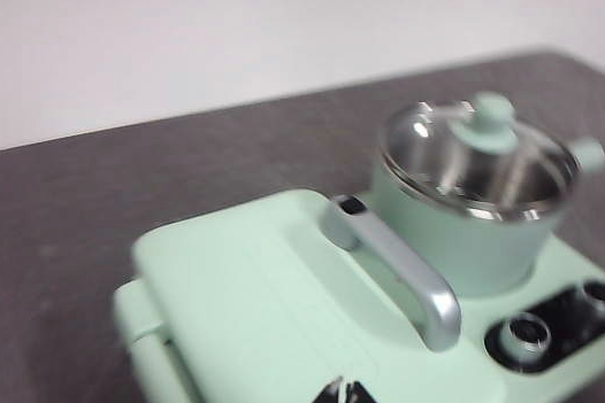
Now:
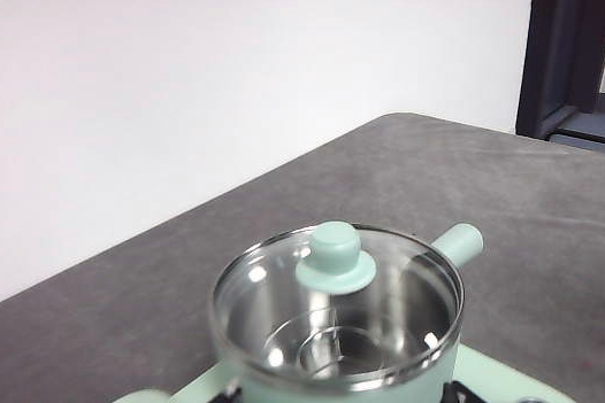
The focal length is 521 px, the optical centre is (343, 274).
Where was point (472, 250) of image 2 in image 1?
[594, 165]
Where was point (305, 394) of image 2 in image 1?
[436, 207]
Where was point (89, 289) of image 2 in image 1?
[255, 125]
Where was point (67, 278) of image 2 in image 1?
[239, 112]
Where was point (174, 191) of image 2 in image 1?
[336, 63]
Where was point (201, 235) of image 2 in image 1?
[350, 108]
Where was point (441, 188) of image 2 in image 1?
[573, 124]
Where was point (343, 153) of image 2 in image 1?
[489, 70]
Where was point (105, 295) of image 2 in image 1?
[267, 132]
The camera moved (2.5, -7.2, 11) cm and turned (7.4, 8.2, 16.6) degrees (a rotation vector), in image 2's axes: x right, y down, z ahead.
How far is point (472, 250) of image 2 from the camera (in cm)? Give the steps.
Match in image 1: (594, 165)
Lens distortion: small
Without the rotation = (594, 165) rotated by (-7.4, -8.2, -16.6) degrees = (475, 185)
Parallax in y = 185 - 250 = -65 px
Pixels from centre = 185 - 274 = -89 px
Depth = (focal length * move down - pixels from centre * move ahead) / parallax = (521 * (-7.2) - (-89) * 11) / (-65) = (-3751.2 - (-979)) / (-65) = -2772.2 / (-65) = 42.6 cm
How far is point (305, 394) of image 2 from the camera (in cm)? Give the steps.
Match in image 1: (436, 207)
Lens distortion: small
Without the rotation = (436, 207) rotated by (-7.4, -8.2, -16.6) degrees = (348, 262)
Parallax in y = 262 - 394 = -132 px
Pixels from centre = 262 - 274 = -12 px
Depth = (focal length * move down - pixels from centre * move ahead) / parallax = (521 * (-7.2) - (-12) * 11) / (-132) = (-3751.2 - (-132)) / (-132) = -3619.2 / (-132) = 27.4 cm
